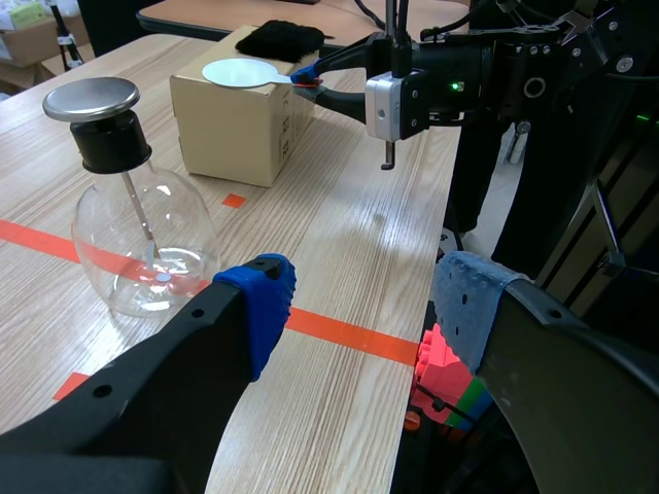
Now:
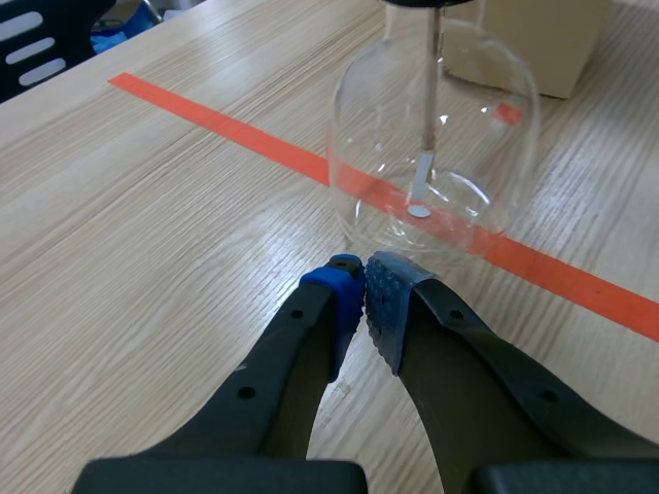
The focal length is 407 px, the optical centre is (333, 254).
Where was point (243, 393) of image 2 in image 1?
on the gripper
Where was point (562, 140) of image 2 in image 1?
[263, 216]
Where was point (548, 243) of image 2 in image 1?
hidden
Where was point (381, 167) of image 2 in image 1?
[136, 250]
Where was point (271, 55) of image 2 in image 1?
[49, 164]
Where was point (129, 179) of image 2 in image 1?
out of view
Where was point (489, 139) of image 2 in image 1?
[217, 220]
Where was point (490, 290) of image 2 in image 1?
hidden
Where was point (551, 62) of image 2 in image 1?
[253, 165]
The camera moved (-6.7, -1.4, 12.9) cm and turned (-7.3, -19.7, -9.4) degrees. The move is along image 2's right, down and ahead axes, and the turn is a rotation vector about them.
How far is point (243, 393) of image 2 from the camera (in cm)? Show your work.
Same point in image 1: it moves with the camera, so can't triangulate
Depth by eye ≈ 7.0 cm
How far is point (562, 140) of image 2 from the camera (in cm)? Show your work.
Same point in image 1: (263, 216)
Lens distortion: small
With the camera's turn undone = (263, 216) rotated by (7.3, 19.7, 9.4) degrees = (416, 163)
Shift in x = 416 − 562 = -146 px
Pixels from centre = 416 − 333 = 83 px
Depth = (focal length × move right − pixels from centre × move ahead) ÷ shift = (407 × (-6.7) − 83 × 12.9) ÷ (-146) = (-2726.9 − 1070.7) ÷ (-146) = -3797.6 ÷ (-146) = 26.0 cm
